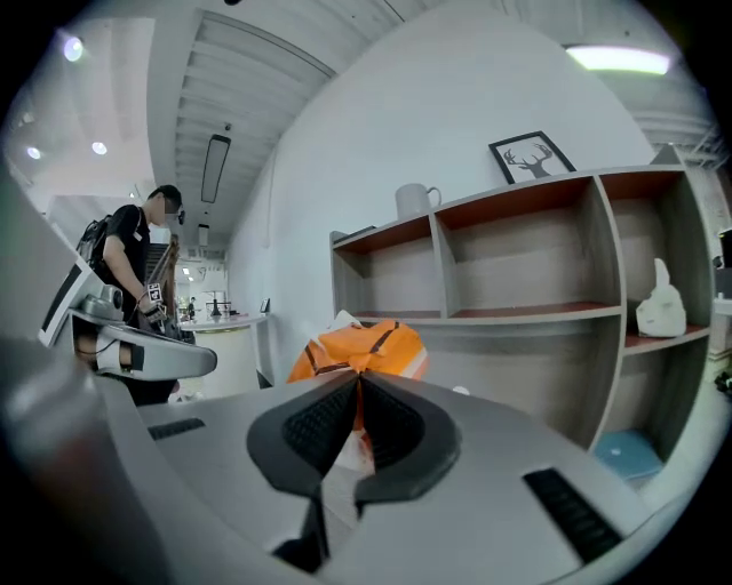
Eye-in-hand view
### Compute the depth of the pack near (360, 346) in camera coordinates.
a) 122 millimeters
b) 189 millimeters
a) 122 millimeters

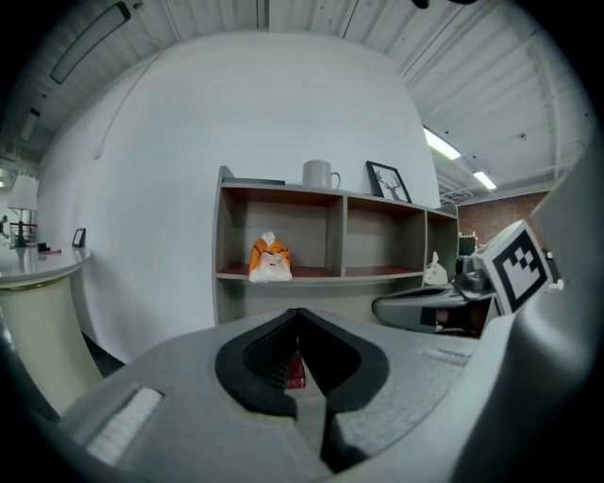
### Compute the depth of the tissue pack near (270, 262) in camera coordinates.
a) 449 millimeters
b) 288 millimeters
b) 288 millimeters

